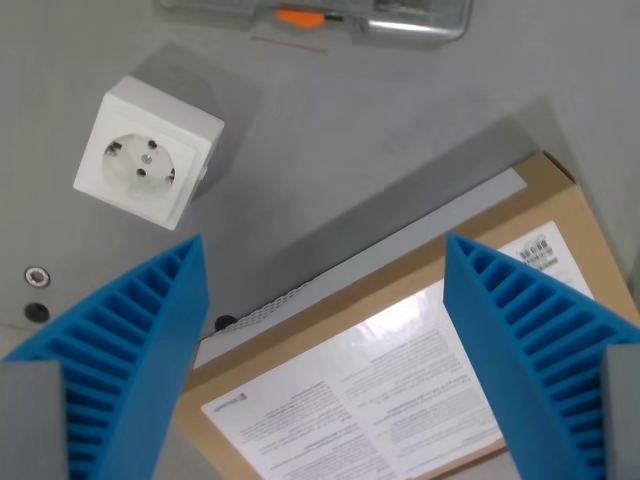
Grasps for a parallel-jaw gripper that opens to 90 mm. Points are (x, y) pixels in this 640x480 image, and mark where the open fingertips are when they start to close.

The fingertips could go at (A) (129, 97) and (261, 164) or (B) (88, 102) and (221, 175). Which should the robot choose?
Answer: B

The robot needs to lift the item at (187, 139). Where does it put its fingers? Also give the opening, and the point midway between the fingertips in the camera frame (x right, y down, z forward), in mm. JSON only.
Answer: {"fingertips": [[84, 119], [218, 181]], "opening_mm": 83, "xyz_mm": [-100, -60, 361]}

